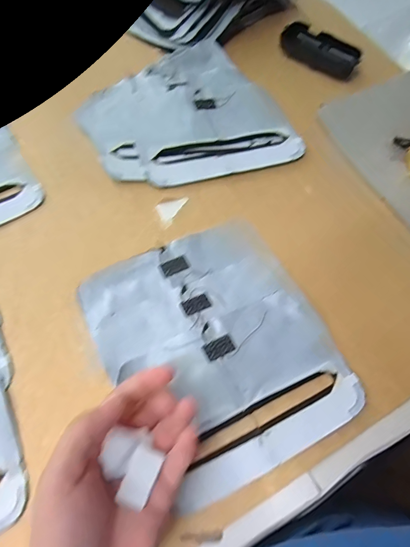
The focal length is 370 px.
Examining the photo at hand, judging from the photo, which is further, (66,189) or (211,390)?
(66,189)

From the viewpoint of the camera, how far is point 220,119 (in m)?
0.453

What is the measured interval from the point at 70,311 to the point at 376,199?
13.96 inches

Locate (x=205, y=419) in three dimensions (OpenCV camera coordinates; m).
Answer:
(0.001, 0.123, 0.310)

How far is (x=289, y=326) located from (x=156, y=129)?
274 mm

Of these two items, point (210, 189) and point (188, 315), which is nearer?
point (188, 315)

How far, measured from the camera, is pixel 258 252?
387mm

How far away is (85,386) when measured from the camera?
321 millimetres

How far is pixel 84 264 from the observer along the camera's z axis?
37.1cm

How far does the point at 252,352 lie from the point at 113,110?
0.331 m

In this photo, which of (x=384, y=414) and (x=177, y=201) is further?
(x=177, y=201)

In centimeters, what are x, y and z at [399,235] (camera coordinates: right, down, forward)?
(21.7, -4.3, 40.9)

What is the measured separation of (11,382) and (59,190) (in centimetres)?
20.4

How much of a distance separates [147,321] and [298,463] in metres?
0.178

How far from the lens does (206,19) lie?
489 millimetres

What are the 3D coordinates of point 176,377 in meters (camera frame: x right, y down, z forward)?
(-0.025, 0.090, 0.319)

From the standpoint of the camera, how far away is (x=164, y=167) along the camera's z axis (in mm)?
421

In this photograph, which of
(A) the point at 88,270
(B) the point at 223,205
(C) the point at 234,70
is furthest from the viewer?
(C) the point at 234,70

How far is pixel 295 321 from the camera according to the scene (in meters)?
0.352

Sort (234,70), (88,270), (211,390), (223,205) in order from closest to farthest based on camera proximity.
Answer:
(211,390)
(88,270)
(223,205)
(234,70)

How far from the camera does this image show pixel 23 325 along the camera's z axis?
1.112 feet

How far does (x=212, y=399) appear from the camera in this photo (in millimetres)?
315

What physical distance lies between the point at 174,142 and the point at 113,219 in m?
0.121
